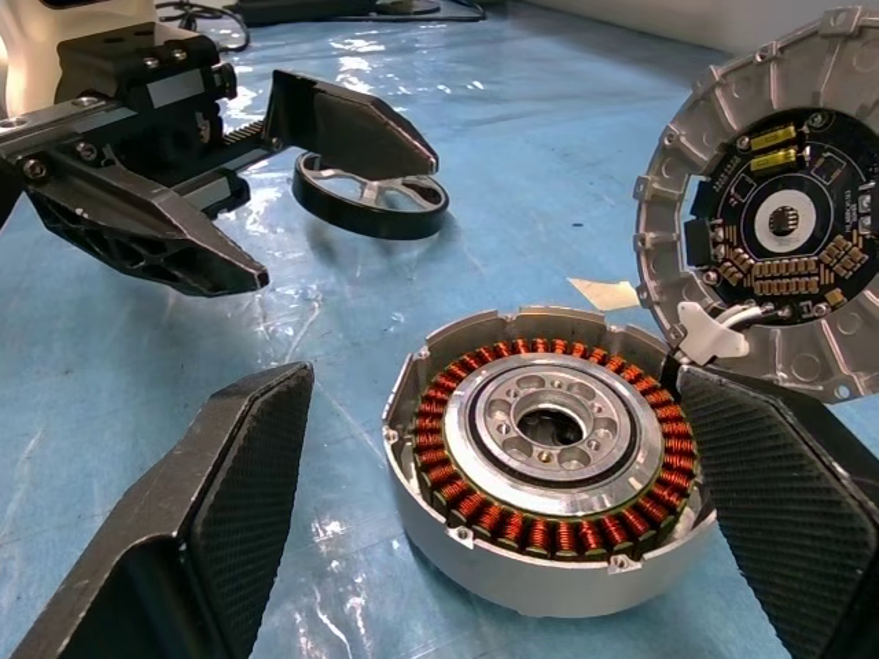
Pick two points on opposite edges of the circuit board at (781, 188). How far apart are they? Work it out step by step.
Actual size ~ 4.7 cm
Opposite edges: (781, 113), (781, 323)
Size in pixels = 323 - 113 = 210 px
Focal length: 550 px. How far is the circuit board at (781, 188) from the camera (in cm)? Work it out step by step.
Distance = focal length * actual size / size in pixels = 550 * 4.7 / 210 = 12.3 cm
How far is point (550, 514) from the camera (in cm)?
12.6
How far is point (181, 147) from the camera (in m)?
0.19
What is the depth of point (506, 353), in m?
0.17
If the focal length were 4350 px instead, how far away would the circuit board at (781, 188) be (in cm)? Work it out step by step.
Distance = focal length * actual size / size in pixels = 4350 * 4.7 / 210 = 97.4 cm
